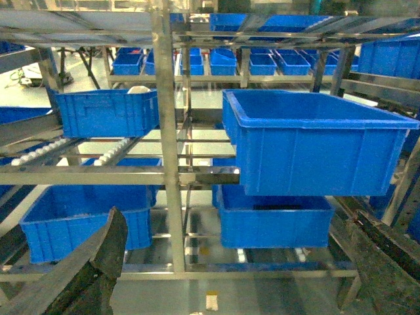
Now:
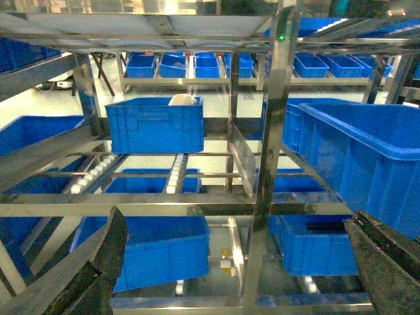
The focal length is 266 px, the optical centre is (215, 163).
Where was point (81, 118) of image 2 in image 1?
[49, 109]
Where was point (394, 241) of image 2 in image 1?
on the gripper
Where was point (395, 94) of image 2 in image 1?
[336, 87]
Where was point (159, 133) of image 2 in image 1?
[105, 119]
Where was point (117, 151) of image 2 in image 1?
[69, 135]
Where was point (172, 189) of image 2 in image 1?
[99, 162]
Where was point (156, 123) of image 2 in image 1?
[101, 109]
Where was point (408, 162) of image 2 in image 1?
[256, 130]
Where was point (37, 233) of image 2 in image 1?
out of view
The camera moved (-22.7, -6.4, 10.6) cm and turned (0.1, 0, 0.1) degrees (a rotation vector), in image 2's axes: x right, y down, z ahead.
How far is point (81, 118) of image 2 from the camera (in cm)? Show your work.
Match in image 1: (49, 109)
Lens distortion: small
Corrected for the turn = (49, 109) rotated by (-0.1, 0, -0.1) degrees = (49, 110)
Disparity in x = 49 - 81 = -32 px
Pixels from centre = 49 - 215 = -166 px
Depth = (focal length · move right - pixels from centre · move ahead) / disparity = (266 · (-22.7) - (-166) · 10.6) / (-32) = (-6038.2 - (-1759.6)) / (-32) = -4278.6 / (-32) = 133.7 cm
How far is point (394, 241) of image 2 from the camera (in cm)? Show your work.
Match in image 1: it moves with the camera, so can't triangulate
Depth by eye ≈ 7.8 cm
